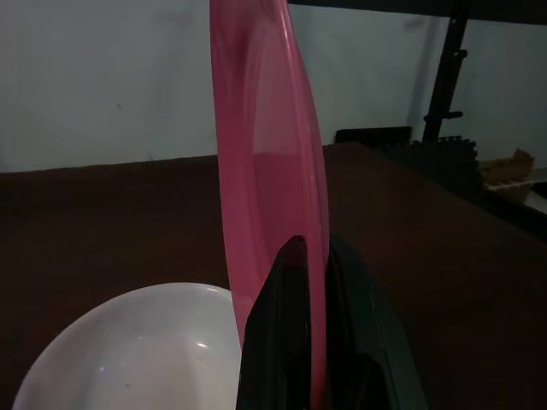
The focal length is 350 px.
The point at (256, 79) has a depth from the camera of 15.8 centimeters.
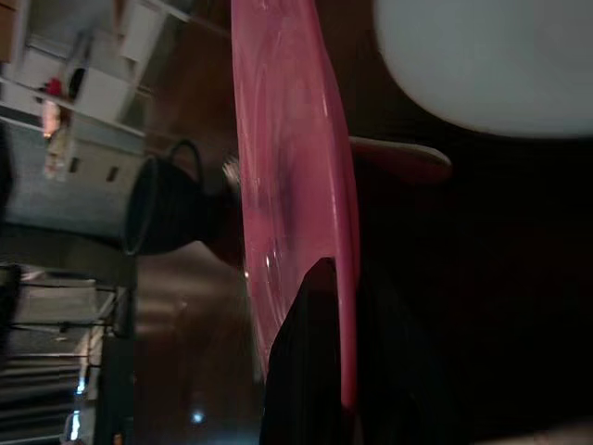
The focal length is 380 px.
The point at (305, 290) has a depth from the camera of 7.9 centimeters.
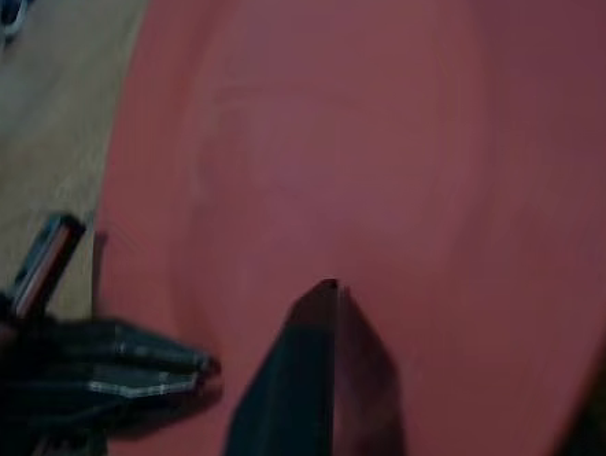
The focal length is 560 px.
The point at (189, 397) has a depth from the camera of 15.1 centimeters.
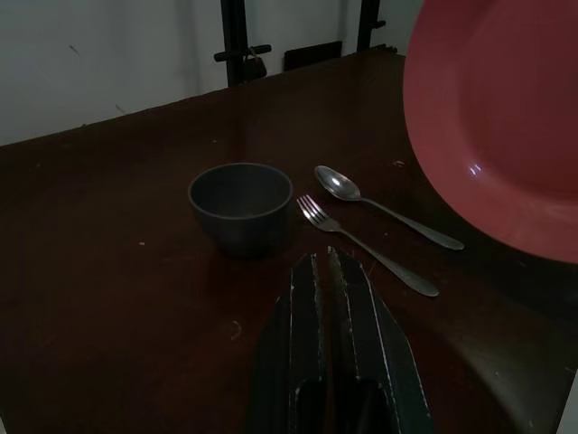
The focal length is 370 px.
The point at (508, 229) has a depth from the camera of 24.2 centimeters.
